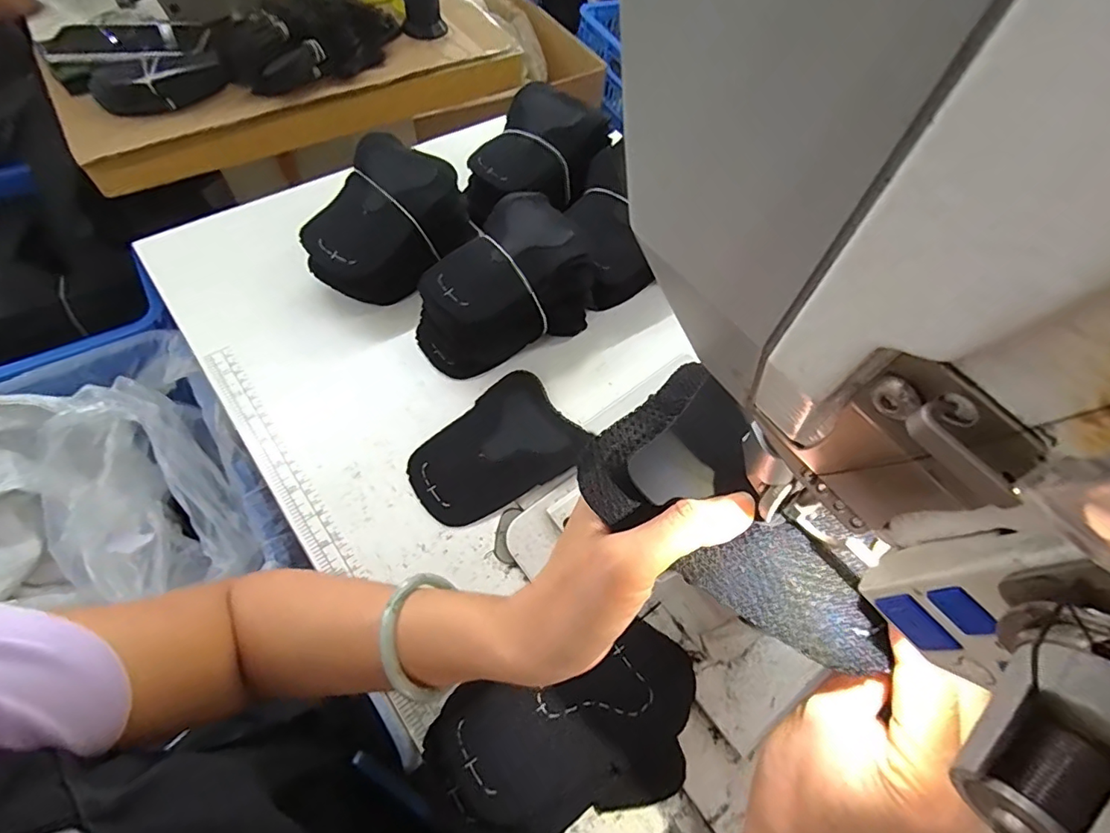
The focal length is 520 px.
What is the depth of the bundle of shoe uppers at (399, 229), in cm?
49.0
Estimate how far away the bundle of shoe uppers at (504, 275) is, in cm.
46.2
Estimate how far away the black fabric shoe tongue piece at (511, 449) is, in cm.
42.4
